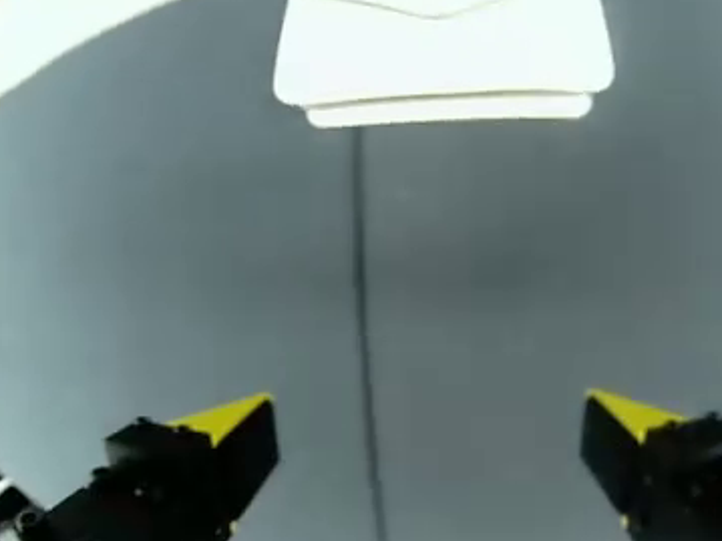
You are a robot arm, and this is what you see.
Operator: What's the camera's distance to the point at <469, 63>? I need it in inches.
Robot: approximately 8.2 in
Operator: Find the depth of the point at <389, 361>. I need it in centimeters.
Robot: approximately 30.5 cm
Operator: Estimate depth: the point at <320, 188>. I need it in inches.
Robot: approximately 12.0 in
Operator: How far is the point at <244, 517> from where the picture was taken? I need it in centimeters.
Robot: approximately 37.1 cm
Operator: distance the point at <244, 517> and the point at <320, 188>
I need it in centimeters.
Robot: approximately 33.0 cm
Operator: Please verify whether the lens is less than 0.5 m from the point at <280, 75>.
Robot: yes
